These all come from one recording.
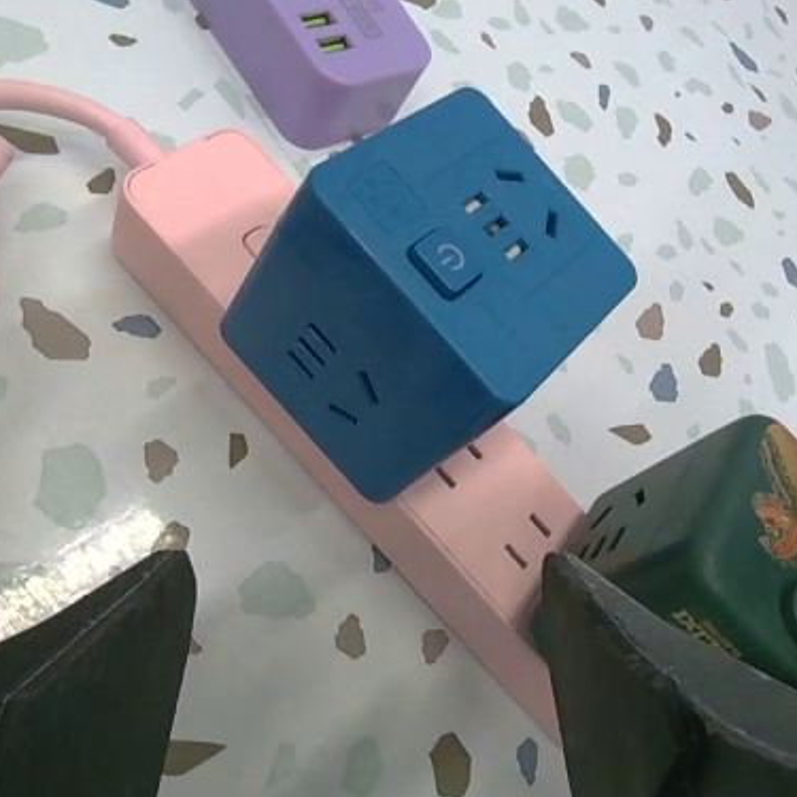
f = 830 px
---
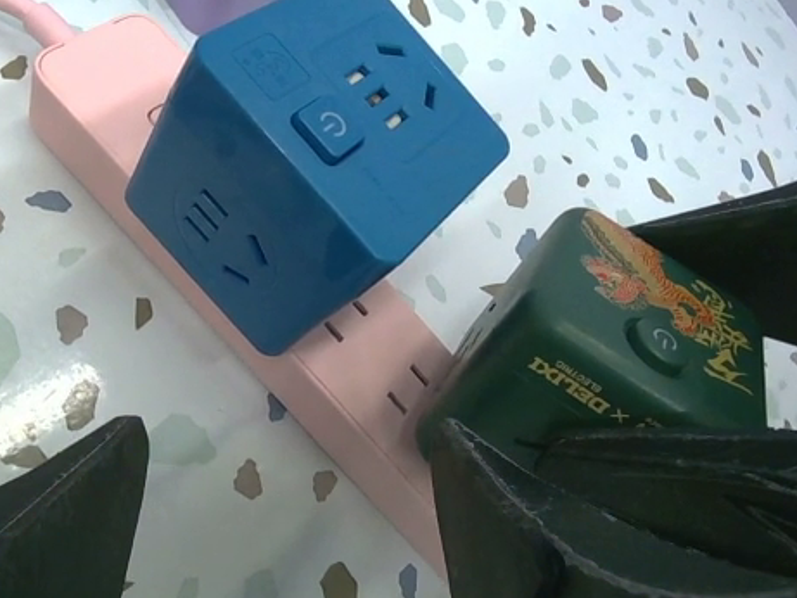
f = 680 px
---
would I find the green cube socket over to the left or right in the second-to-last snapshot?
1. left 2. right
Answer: 2. right
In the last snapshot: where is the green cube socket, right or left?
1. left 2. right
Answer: 2. right
